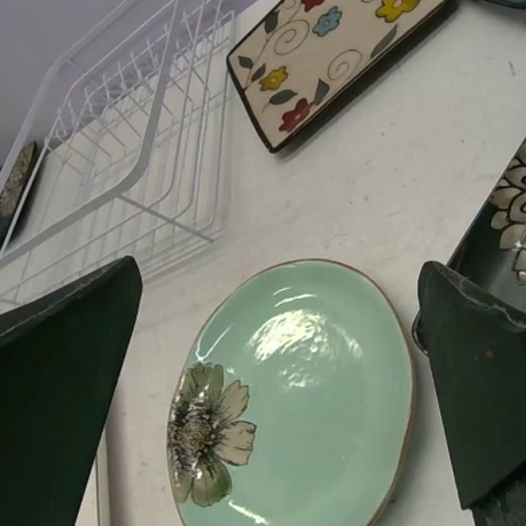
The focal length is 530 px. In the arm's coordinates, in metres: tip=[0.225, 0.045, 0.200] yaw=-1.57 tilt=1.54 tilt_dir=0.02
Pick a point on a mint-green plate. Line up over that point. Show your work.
Mint-green plate: at (292, 404)
Going straight down, the gripper lands at: (508, 421)
Error right in the image ≈ -0.135 m
Error up in the image ≈ 0.031 m
Image right, in the arm's axes = (cos(yaw), sin(yaw)) = (cos(-1.57), sin(-1.57)) = (0.001, -1.000)
Image up, in the arm's axes = (-sin(yaw), cos(yaw)) = (1.000, 0.001)
Move = error right × image right + error up × image up = -0.135 × (0.001, -1.000) + 0.031 × (1.000, 0.001) = (0.031, 0.135) m
Target = tip + move = (0.225, 0.045) + (0.031, 0.135) = (0.256, 0.180) m
Distance to move = √(0.031² + 0.135²) = 0.139 m
Lined up already (within 0.02 m)? 0.139 ≥ 0.02, so no
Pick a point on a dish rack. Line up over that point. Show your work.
Dish rack: at (122, 184)
Going straight down, the gripper lands at: (508, 421)
Error right in the image ≈ -0.217 m
Error up in the image ≈ 0.188 m
Image right, in the arm's axes = (cos(yaw), sin(yaw)) = (cos(-1.57), sin(-1.57)) = (0.001, -1.000)
Image up, in the arm's axes = (-sin(yaw), cos(yaw)) = (1.000, 0.001)
Move = error right × image right + error up × image up = -0.217 × (0.001, -1.000) + 0.188 × (1.000, 0.001) = (0.188, 0.217) m
Target = tip + move = (0.225, 0.045) + (0.188, 0.217) = (0.413, 0.262) m
Distance to move = √(0.188² + 0.217²) = 0.287 m
Lined up already (within 0.02 m)? 0.287 ≥ 0.02, so no
